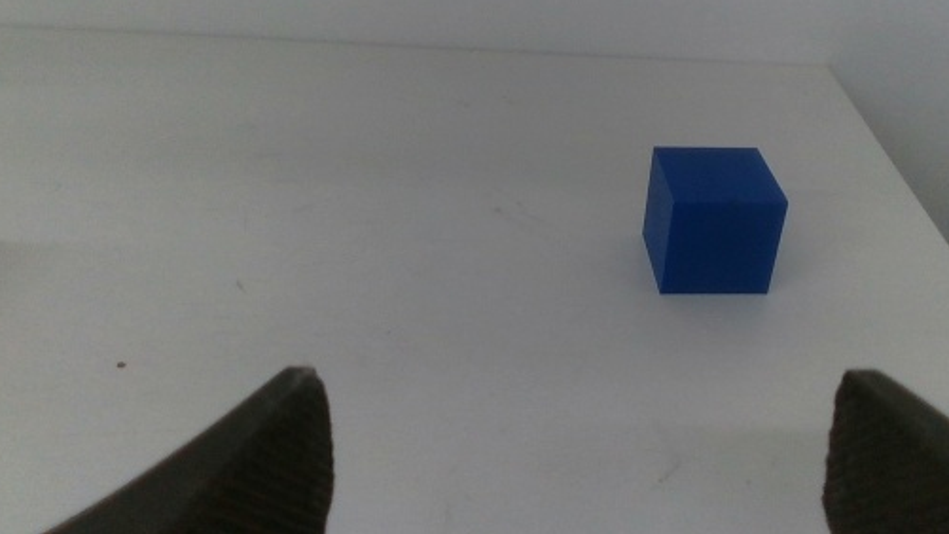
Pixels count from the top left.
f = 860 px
how wide would u say the blue cube at (711, 220) is
In inches, please.
Answer: About 2.6 inches across.
What distance is the blue cube at (711, 220) from the camera at? In inches, please.
Answer: Depth: 15.0 inches.
